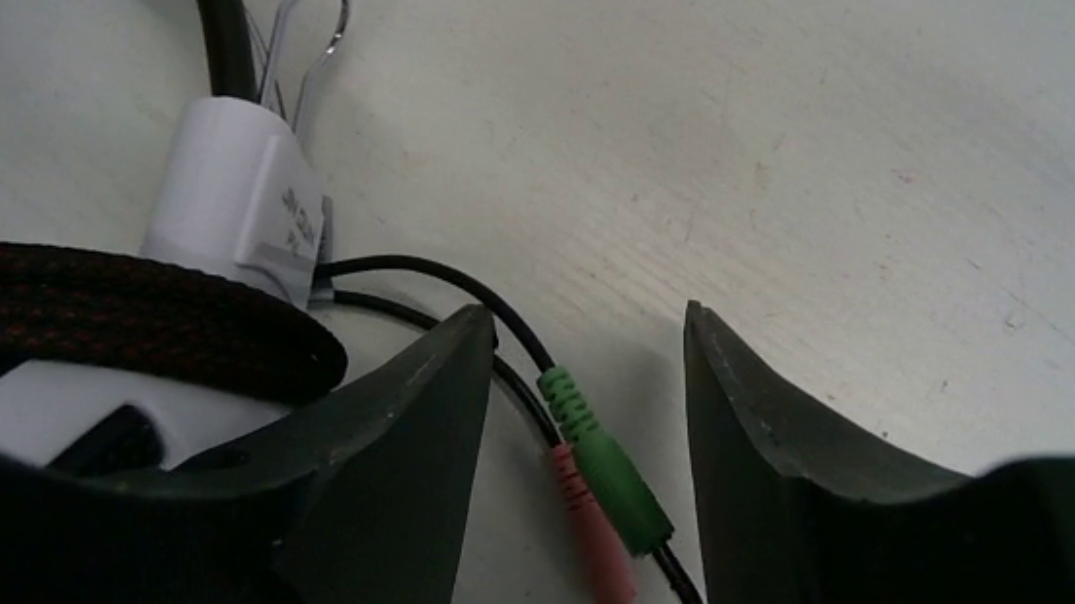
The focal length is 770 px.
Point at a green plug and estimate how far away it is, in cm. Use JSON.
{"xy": [602, 468], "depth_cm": 15.5}
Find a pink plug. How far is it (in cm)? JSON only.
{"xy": [591, 534], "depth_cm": 15.7}
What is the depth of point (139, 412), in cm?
9.1
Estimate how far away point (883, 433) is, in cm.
16.6
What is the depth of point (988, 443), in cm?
16.6
